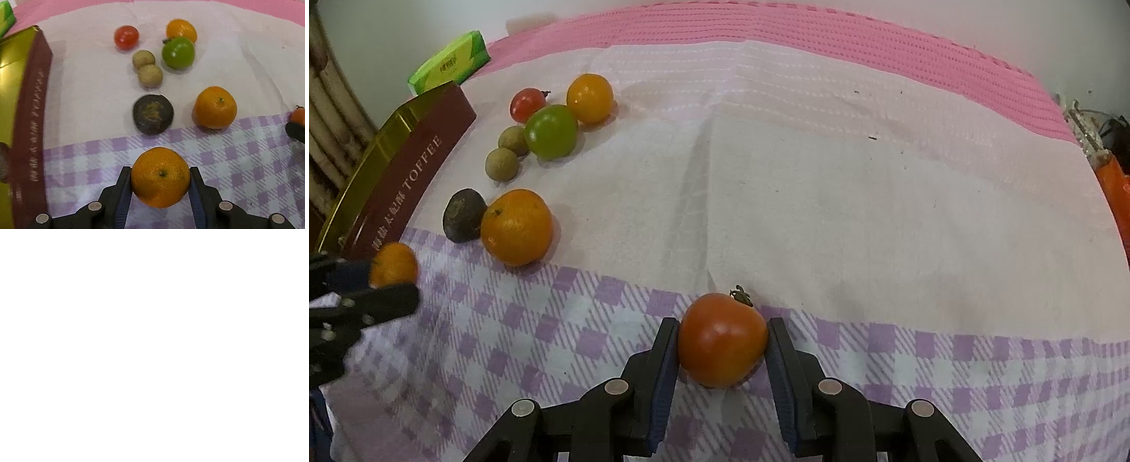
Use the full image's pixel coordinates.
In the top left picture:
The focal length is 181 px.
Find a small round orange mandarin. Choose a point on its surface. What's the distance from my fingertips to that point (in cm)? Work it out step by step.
Where the fingertips would meet: pixel (160, 172), depth ≈ 13.1 cm
Small round orange mandarin: pixel (160, 177), depth ≈ 9.7 cm
Forward = object depth − fingertip depth = 9.7 − 13.1 = -3.4 cm
Right of the fingertips ≈ 0.0 cm
Down from the fingertips ≈ -0.6 cm
Straight-line distance = √(forward² + right² + down²) = √((-3.4)² + 0.0² + (-0.6)²) = 3.5 cm
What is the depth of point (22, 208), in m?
0.092
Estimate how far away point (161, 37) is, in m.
0.222
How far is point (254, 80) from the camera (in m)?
0.204
